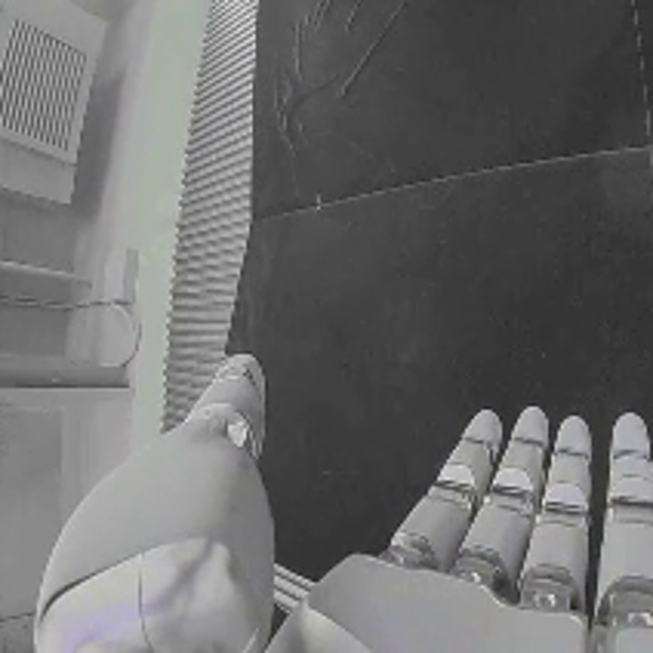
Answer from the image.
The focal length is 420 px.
Which one is closer to the lens, the point at (408,195) or the point at (29,56), in this image?
Answer: point at (408,195)
Less than 1 metre from the camera: is that where the point at (97,201) is? Reply YES or NO.
Answer: NO
distance from the point at (408,195) to the point at (29,56) in meters?
Answer: 1.78
How much distance separates the camera from the point at (432,303) in meters?
Answer: 0.75
Where along the depth axis is the point at (133,303), counting from the camera in meters?
Answer: 1.56
